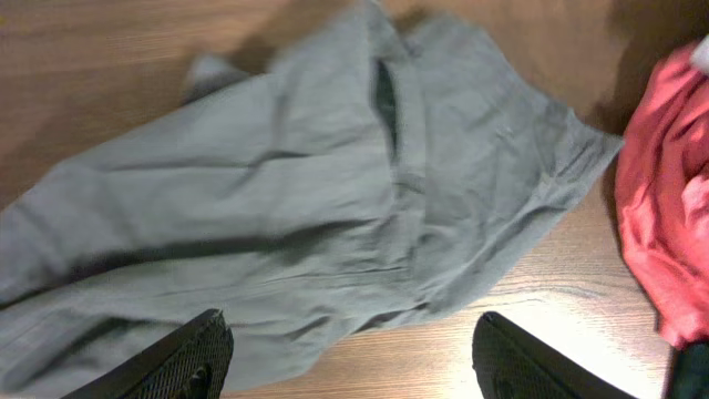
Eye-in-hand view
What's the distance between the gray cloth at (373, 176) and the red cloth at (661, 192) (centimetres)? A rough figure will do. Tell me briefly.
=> Straight line: 25 cm.
